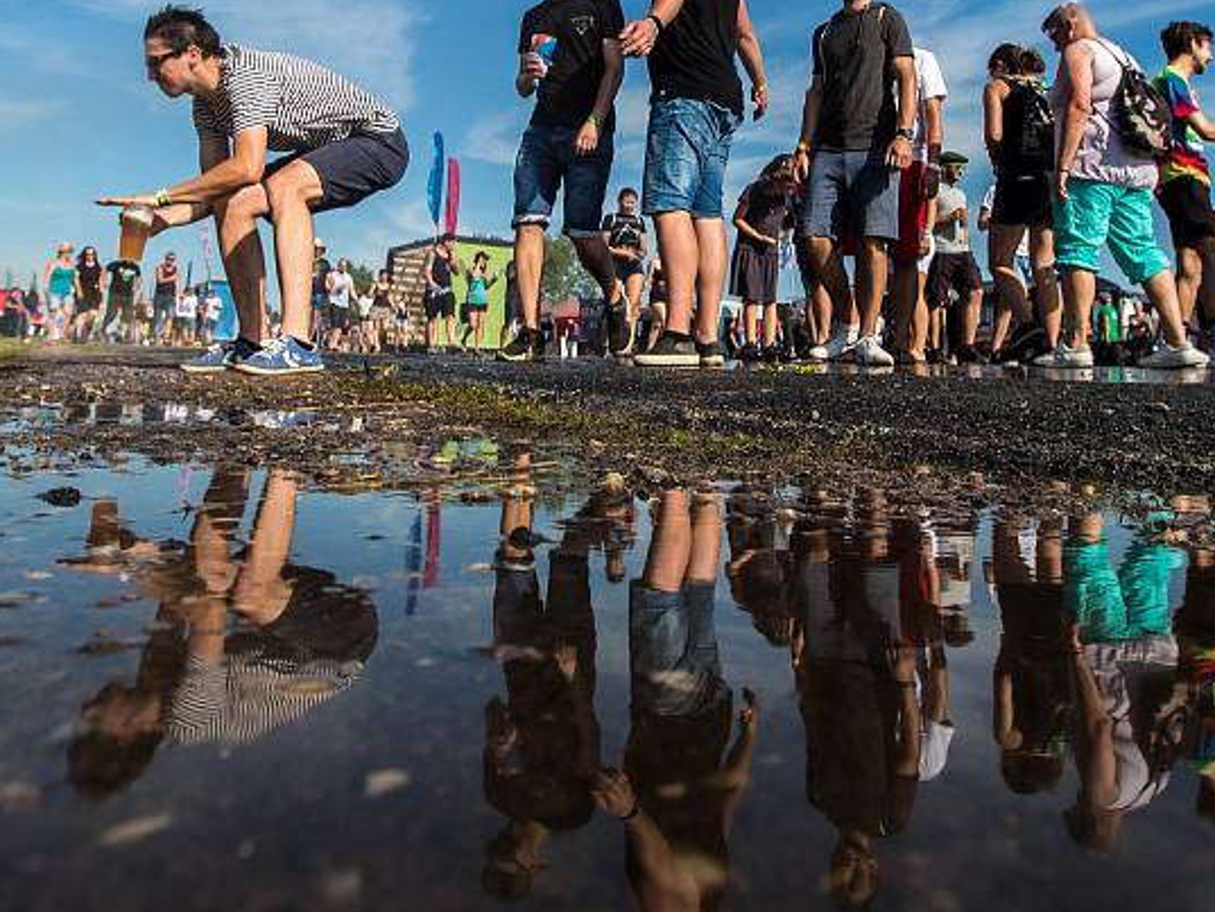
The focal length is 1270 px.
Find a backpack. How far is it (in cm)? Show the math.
Pixel: (1139, 109)
Edges: (1105, 41), (1157, 155)
Size in the image = √((1157 − 1105)² + (155 − 41)²) = 125 px
True size ≈ 46.5 cm
Depth = focal length × true size / size in the image = 1270 × 46.5 / 125 = 472.4 cm
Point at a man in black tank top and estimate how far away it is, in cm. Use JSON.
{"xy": [693, 112], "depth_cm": 457.5}
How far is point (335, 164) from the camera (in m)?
4.280
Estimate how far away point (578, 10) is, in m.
4.927
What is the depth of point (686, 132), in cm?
454.8
